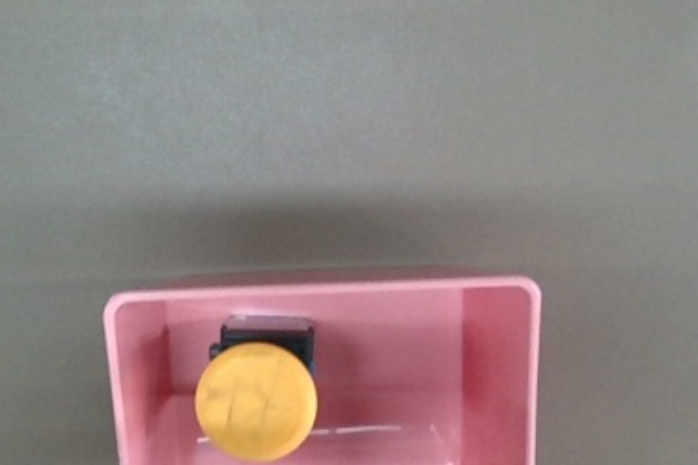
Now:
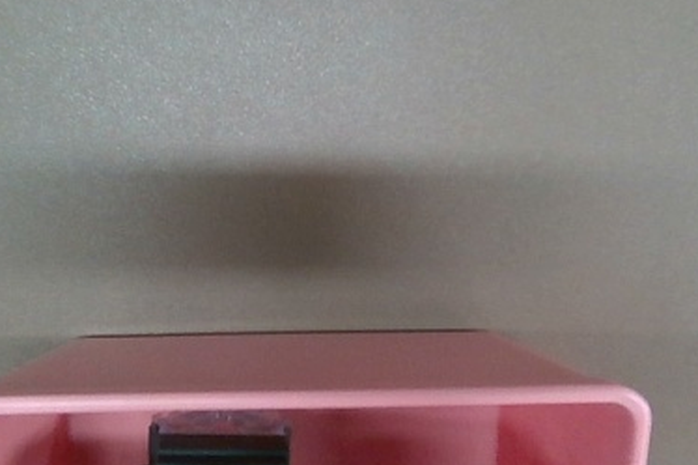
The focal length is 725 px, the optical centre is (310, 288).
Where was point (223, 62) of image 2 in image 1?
[268, 88]
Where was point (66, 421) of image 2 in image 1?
[167, 332]
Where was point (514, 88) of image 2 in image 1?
[463, 100]
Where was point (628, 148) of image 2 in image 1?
[543, 138]
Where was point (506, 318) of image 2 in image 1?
[465, 257]
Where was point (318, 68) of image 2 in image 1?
[332, 90]
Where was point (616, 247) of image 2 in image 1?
[539, 206]
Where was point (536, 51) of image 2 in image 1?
[477, 74]
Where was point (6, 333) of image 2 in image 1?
[125, 274]
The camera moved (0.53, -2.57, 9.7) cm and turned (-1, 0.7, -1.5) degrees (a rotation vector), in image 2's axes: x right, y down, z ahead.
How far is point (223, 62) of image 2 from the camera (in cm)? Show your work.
In image 1: (268, 88)
Lens distortion: small
Corrected for the turn = (268, 88) rotated by (1, -0.7, 1.5) degrees = (264, 73)
Shift in x = 264 - 223 = 41 px
Pixels from centre = 264 - 310 = -46 px
Depth = (focal length * move right - pixels from centre * move ahead) / shift = (725 * 0.53 - (-46) * 9.7) / 41 = (384.25 - (-446.2)) / 41 = 830.45 / 41 = 20.3 cm
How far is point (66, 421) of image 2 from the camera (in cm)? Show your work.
In image 1: (167, 332)
Lens distortion: small
Corrected for the turn = (167, 332) rotated by (1, -0.7, 1.5) degrees = (157, 316)
Shift in y = 316 - 421 = -105 px
Pixels from centre = 316 - 288 = 28 px
Depth = (focal length * move down - pixels from centre * move ahead) / shift = (725 * (-2.57) - 28 * 9.7) / (-105) = (-1863.25 - 271.6) / (-105) = -2134.85 / (-105) = 20.3 cm
